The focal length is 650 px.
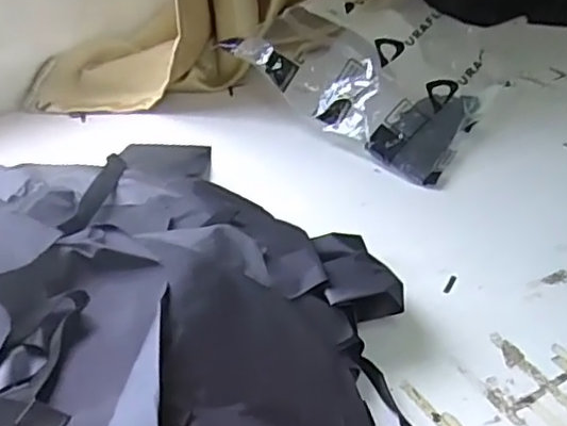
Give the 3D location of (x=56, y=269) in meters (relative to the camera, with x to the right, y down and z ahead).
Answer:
(-0.190, 0.048, 0.555)

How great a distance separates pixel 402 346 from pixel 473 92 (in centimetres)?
43.4

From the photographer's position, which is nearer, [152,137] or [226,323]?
[226,323]

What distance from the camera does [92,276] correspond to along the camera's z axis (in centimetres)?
55.7

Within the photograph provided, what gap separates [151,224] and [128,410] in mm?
232

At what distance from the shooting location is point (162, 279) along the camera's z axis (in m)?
0.564

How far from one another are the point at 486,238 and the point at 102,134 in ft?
1.809

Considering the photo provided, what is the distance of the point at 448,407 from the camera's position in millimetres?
554

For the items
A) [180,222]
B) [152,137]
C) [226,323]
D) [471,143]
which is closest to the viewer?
[226,323]

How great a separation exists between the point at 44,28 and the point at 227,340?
2.228 ft

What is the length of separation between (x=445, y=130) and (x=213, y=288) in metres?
0.403

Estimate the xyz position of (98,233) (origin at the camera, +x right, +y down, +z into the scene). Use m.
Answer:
(-0.172, 0.019, 0.613)

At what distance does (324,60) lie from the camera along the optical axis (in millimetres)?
880

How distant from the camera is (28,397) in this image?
0.431 metres

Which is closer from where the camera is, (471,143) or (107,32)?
(471,143)

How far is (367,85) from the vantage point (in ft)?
2.706

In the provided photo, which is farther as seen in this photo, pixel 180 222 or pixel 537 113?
pixel 537 113

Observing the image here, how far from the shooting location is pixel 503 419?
532mm

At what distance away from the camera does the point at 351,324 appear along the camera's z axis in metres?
0.567

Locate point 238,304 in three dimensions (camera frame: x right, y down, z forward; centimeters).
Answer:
(-3.8, 7.9, 56.1)

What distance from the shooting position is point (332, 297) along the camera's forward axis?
0.572m

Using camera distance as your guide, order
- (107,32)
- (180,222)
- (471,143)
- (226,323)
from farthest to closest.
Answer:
(107,32) > (471,143) > (180,222) > (226,323)

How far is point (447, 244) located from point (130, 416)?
0.400 meters
